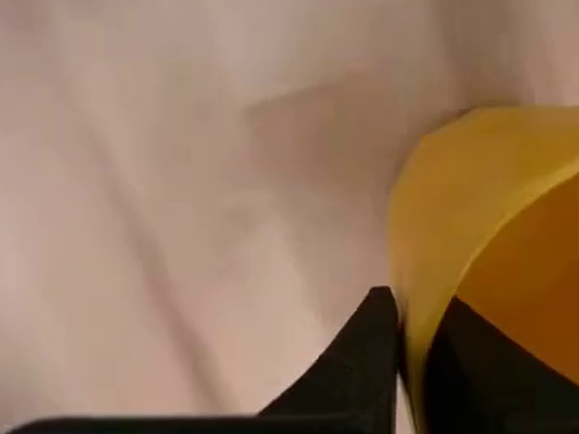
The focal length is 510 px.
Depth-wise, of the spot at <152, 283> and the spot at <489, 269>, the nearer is the spot at <489, 269>.
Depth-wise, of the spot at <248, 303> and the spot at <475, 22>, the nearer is the spot at <475, 22>.
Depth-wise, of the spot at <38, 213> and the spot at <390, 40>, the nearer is the spot at <390, 40>.
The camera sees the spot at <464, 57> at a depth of 6 inches.
